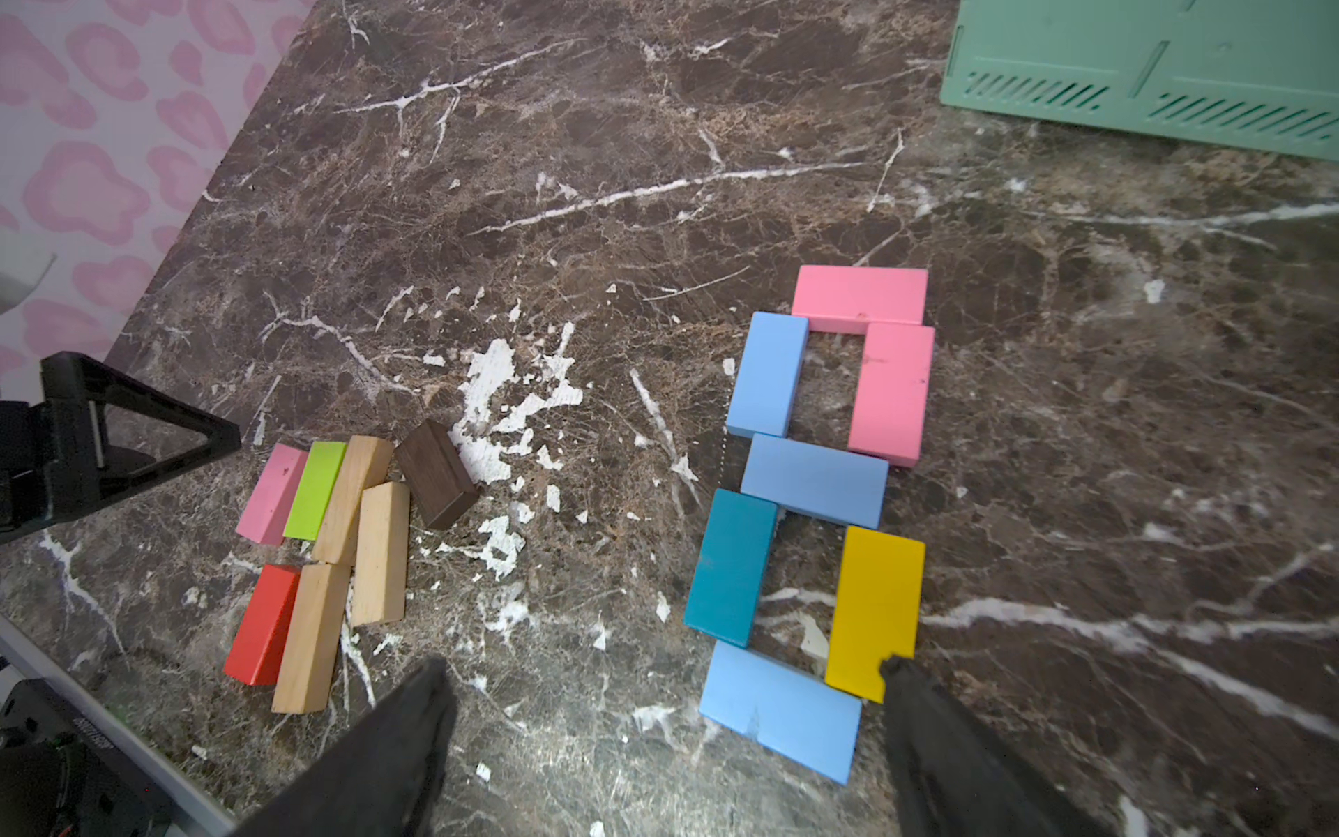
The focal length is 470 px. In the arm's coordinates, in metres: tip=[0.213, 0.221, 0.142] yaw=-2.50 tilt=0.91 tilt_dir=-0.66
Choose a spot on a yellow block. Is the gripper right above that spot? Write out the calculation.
Yellow block: at (877, 601)
Spot straight below the gripper: (754, 659)
Offset right in the picture ≈ 0.051 m
Offset up in the picture ≈ 0.021 m
Picture right, in the arm's axes = (cos(yaw), sin(yaw)) = (cos(-2.50), sin(-2.50)) = (-0.801, -0.598)
Picture up, in the arm's axes = (-sin(yaw), cos(yaw)) = (0.598, -0.801)
Move = offset right × picture right + offset up × picture up = 0.051 × (-0.801, -0.598) + 0.021 × (0.598, -0.801) = (-0.028, -0.047) m
New position = tip + move = (0.213, 0.221) + (-0.028, -0.047) = (0.185, 0.174) m
Distance to move = √((-0.028)² + (-0.047)²) = 0.055 m
Lined up (within 0.02 m)? 0.055 ≥ 0.02, so no
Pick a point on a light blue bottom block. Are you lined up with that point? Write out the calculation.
Light blue bottom block: at (783, 713)
Spot straight below the gripper: (754, 659)
Offset right in the picture ≈ 0.010 m
Offset up in the picture ≈ -0.019 m
Picture right, in the arm's axes = (cos(yaw), sin(yaw)) = (cos(-2.50), sin(-2.50)) = (-0.801, -0.598)
Picture up, in the arm's axes = (-sin(yaw), cos(yaw)) = (0.598, -0.801)
Move = offset right × picture right + offset up × picture up = 0.010 × (-0.801, -0.598) + (-0.019) × (0.598, -0.801) = (-0.019, 0.009) m
New position = tip + move = (0.213, 0.221) + (-0.019, 0.009) = (0.194, 0.230) m
Distance to move = √((-0.019)² + 0.009²) = 0.021 m
Lined up (within 0.02 m)? 0.021 ≥ 0.02, so no
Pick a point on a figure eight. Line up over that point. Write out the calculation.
Figure eight: at (815, 479)
Spot straight below the gripper: (754, 659)
Offset right in the picture ≈ 0.032 m
Offset up in the picture ≈ 0.070 m
Picture right, in the arm's axes = (cos(yaw), sin(yaw)) = (cos(-2.50), sin(-2.50)) = (-0.801, -0.598)
Picture up, in the arm's axes = (-sin(yaw), cos(yaw)) = (0.598, -0.801)
Move = offset right × picture right + offset up × picture up = 0.032 × (-0.801, -0.598) + 0.070 × (0.598, -0.801) = (0.016, -0.075) m
New position = tip + move = (0.213, 0.221) + (0.016, -0.075) = (0.229, 0.146) m
Distance to move = √(0.016² + (-0.075)²) = 0.077 m
Already lined up (within 0.02 m)? 0.077 ≥ 0.02, so no
